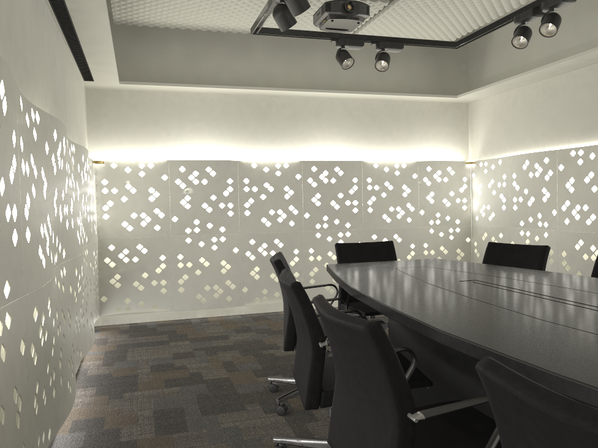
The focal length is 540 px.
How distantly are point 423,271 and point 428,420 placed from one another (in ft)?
4.29

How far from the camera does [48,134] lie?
7.22ft

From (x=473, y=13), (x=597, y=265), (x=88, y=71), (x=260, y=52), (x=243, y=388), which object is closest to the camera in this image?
(x=597, y=265)

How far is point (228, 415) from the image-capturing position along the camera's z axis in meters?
2.65

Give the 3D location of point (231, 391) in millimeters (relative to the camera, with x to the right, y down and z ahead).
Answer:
(-370, 916, 2975)

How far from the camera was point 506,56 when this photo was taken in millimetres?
5021

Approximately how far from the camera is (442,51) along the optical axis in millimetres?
5520

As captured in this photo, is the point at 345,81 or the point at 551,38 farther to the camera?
the point at 345,81

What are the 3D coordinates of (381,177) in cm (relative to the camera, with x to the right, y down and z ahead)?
(79, -45, 523)

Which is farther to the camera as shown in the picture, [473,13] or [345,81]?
[345,81]

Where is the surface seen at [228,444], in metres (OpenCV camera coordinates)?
(-0.30, 0.94, 2.32)

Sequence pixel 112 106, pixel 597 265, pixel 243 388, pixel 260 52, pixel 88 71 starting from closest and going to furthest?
pixel 597 265
pixel 243 388
pixel 88 71
pixel 112 106
pixel 260 52

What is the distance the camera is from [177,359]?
11.8 ft

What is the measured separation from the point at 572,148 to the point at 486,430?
11.1 feet

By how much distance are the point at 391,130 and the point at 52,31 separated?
3365 millimetres

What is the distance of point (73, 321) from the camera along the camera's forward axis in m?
2.83

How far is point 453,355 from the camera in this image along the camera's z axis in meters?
2.05

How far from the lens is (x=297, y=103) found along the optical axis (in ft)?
16.8

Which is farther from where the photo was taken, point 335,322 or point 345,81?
point 345,81

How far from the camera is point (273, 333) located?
14.0 ft

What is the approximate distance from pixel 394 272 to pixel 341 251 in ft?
2.56

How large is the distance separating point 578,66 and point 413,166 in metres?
1.69

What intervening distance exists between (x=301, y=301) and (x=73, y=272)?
155cm
